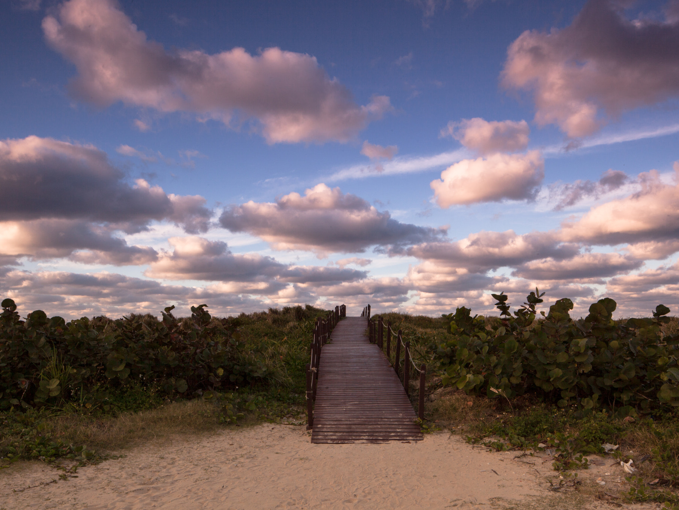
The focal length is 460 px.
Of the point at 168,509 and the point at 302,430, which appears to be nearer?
the point at 168,509

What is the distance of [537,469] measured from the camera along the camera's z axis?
7.14m

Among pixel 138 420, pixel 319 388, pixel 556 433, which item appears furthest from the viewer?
pixel 319 388

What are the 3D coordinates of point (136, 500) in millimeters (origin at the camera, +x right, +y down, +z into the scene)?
(-2814, 3420, 6495)

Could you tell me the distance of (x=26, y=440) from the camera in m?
8.11

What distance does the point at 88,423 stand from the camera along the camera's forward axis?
9.18 meters

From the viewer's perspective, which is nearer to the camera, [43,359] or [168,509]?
[168,509]

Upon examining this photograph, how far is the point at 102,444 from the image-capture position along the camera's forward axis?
8478mm

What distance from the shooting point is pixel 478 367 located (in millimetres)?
9433

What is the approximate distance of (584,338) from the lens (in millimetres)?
9110

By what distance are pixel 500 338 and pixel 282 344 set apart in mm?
9102

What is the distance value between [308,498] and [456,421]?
4.28 metres

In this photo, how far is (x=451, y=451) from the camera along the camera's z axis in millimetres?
8173

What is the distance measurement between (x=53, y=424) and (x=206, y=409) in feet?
9.31

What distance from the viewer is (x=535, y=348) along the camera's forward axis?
356 inches

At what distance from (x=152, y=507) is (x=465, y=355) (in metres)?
6.07

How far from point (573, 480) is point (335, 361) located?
757cm

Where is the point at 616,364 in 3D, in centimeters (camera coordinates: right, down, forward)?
(525, 209, 869)

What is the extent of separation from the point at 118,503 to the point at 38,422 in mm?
3756

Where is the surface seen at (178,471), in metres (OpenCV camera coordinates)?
(-2.60, 3.50, 7.55)

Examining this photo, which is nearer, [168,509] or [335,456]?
[168,509]

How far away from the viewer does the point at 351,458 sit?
8017mm

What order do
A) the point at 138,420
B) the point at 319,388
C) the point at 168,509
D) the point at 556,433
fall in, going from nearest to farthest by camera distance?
the point at 168,509 → the point at 556,433 → the point at 138,420 → the point at 319,388
